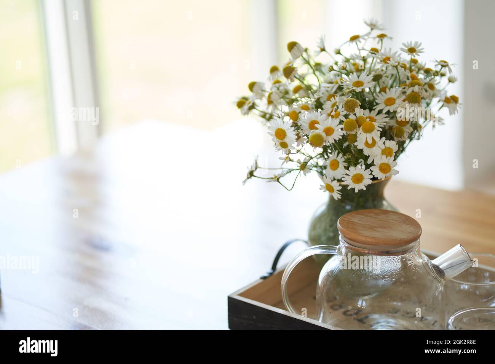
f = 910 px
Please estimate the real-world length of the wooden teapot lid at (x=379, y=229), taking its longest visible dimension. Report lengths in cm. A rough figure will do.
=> 9 cm
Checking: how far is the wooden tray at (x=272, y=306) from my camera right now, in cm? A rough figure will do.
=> 106 cm
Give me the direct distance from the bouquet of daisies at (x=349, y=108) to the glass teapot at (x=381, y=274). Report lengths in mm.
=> 180 mm
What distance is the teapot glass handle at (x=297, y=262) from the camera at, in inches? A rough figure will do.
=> 39 in
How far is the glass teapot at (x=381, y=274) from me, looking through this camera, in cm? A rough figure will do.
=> 96 cm
